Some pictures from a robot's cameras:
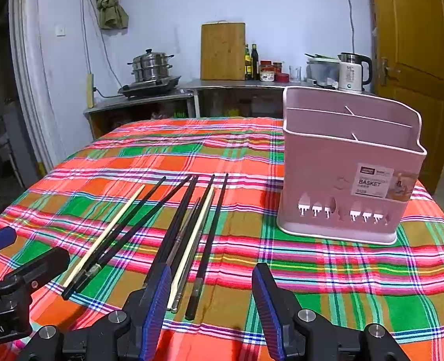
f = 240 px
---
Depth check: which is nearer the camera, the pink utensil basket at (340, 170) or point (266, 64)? The pink utensil basket at (340, 170)
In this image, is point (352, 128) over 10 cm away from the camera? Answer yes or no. Yes
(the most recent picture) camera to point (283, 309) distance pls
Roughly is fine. 8 cm
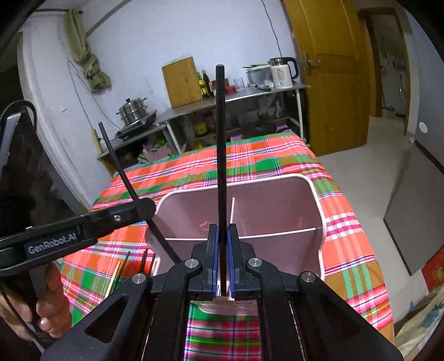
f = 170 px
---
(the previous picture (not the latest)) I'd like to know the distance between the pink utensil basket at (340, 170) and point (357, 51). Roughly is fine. 178 cm
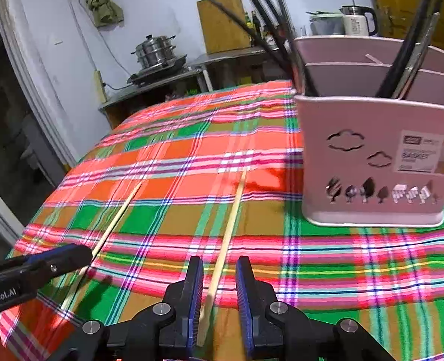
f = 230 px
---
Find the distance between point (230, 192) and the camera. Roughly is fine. 24 cm
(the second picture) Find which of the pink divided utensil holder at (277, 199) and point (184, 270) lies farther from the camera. The pink divided utensil holder at (277, 199)
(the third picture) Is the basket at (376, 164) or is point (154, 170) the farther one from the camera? Point (154, 170)
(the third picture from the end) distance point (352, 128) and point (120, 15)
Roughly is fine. 190 cm
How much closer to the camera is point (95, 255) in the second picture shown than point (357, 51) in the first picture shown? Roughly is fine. 108 cm
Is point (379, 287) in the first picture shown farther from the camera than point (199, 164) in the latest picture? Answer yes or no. No
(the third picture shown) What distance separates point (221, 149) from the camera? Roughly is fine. 32 cm
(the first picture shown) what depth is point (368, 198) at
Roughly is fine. 20 cm
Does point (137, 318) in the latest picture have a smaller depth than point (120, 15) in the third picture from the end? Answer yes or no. Yes
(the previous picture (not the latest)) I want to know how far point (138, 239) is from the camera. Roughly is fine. 32 cm
